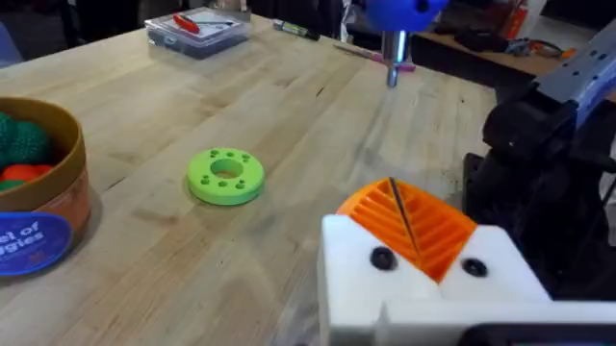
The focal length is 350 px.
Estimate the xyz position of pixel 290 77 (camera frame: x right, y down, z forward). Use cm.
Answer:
(-3.0, -19.7, 69.7)

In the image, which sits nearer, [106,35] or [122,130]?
[122,130]

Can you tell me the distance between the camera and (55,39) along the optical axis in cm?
238.6

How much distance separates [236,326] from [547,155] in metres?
0.354

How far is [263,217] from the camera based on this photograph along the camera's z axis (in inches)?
15.22

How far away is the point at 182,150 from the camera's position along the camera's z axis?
1.482 ft

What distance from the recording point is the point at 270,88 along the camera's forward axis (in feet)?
2.106

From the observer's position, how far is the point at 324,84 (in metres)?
0.704

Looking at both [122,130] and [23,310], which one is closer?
[23,310]

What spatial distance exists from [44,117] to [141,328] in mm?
206

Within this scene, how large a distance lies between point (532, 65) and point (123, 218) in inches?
70.88

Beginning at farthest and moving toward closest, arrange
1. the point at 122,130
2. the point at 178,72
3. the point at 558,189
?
1. the point at 178,72
2. the point at 122,130
3. the point at 558,189

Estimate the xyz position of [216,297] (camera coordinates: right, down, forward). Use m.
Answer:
(-0.077, 0.104, 0.302)

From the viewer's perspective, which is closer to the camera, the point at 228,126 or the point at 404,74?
the point at 228,126

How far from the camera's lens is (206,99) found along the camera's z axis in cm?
56.5

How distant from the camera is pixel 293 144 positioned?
512 mm

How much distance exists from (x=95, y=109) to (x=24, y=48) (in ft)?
7.823

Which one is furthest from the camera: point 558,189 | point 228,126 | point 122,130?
point 228,126

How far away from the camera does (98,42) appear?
0.653 metres

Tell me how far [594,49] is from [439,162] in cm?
23.4

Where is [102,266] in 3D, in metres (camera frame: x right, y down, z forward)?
(-0.176, 0.078, 0.304)

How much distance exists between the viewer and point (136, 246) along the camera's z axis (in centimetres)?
32.7

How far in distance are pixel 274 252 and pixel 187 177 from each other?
0.138 meters
